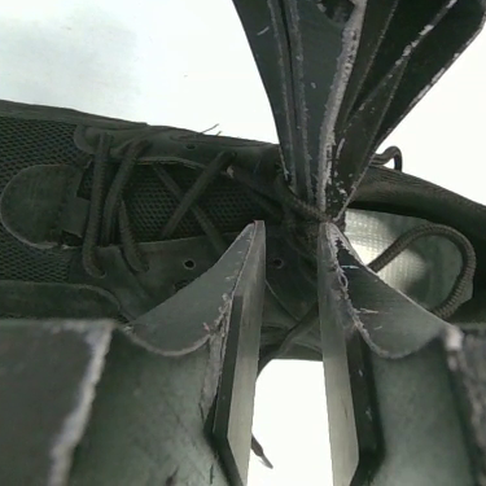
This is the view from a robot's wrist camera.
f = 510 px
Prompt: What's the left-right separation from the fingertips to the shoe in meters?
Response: 0.089 to the left

